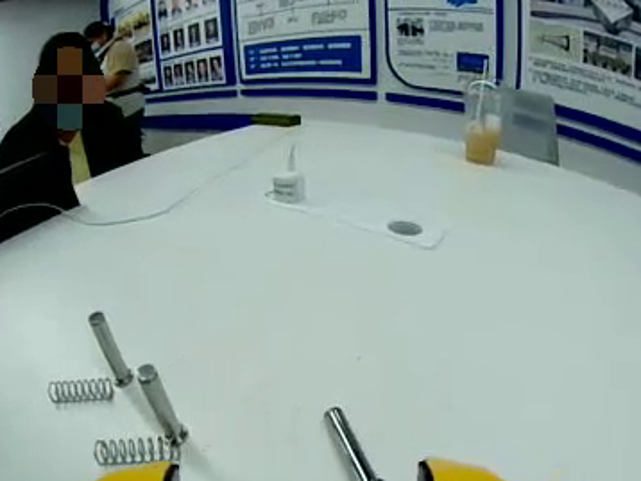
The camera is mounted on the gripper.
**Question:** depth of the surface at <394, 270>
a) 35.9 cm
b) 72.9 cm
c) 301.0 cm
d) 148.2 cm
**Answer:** a

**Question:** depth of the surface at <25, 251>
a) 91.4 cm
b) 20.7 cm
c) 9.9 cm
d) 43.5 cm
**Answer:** d

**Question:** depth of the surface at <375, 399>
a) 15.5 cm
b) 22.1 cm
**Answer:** b

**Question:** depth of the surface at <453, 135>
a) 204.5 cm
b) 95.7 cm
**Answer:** a

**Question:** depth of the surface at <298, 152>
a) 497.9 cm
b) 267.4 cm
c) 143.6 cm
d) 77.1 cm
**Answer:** d

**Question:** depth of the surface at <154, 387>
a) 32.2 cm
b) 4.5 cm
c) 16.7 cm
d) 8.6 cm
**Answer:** c

